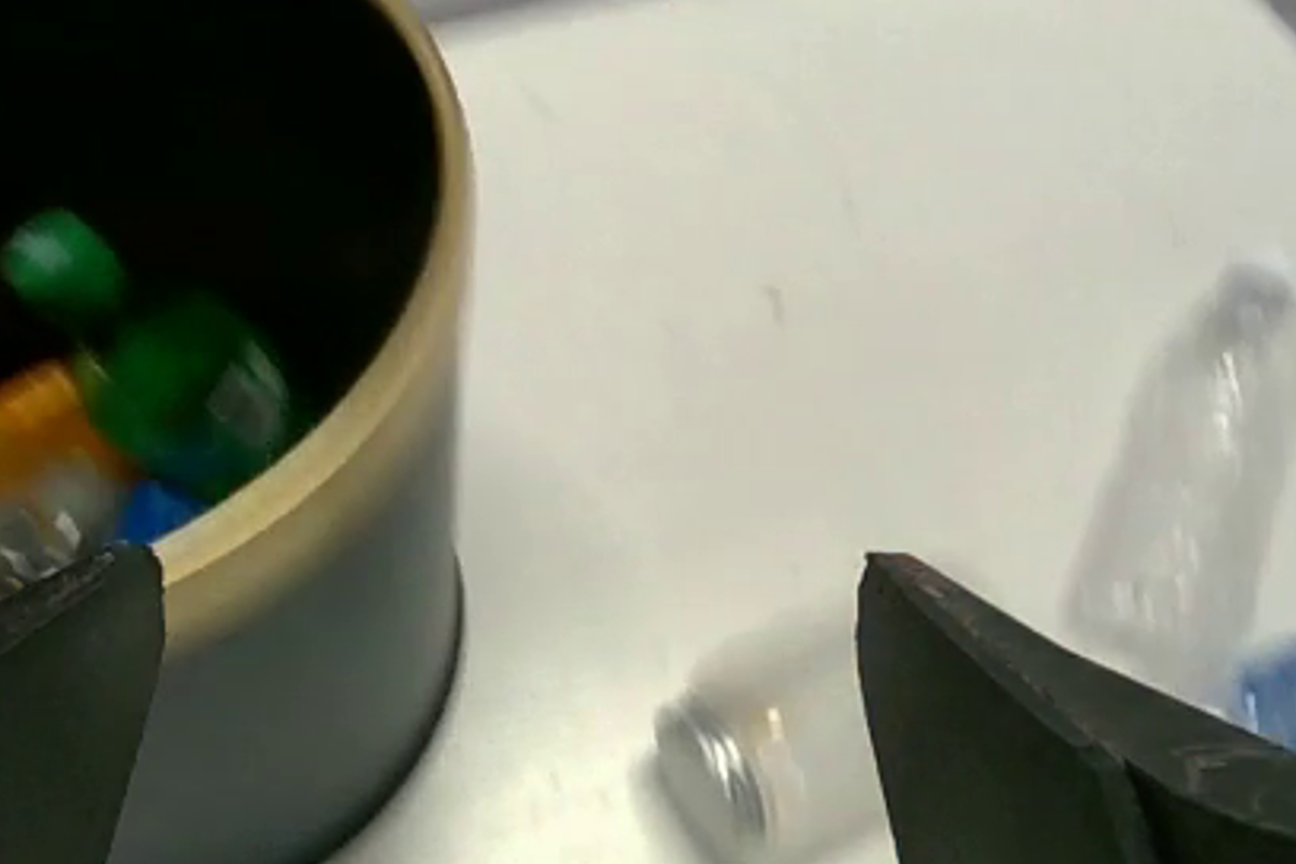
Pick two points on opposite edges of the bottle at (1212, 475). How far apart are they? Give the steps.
Actual span ≈ 7.4 cm
Opposite edges: (1122, 443), (1277, 499)
Span in pixels = √((1277 - 1122)² + (499 - 443)²) = 165 px
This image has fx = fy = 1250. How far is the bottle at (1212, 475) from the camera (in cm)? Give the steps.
Distance = focal length · actual span / span in pixels = 1250 · 7.4 / 165 = 56.1 cm
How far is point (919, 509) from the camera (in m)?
0.544
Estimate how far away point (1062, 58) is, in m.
0.697
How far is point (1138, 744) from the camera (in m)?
0.086
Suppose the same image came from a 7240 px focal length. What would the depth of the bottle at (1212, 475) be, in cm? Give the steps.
Distance = focal length · actual span / span in pixels = 7240 · 7.4 / 165 = 324.7 cm
